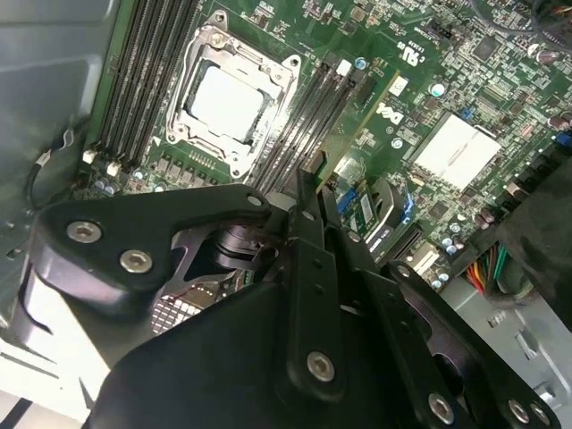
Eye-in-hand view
Question: I want the one farther from the camera, pixel (404, 308) or pixel (315, 82).
Answer: pixel (315, 82)

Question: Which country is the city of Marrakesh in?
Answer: Marrakesh is in Morocco.

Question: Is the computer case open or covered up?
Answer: The case is open, with the circuit board inside exposed.

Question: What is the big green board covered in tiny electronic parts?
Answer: It is a computer motherboard.

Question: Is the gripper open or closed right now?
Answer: It looks closed.

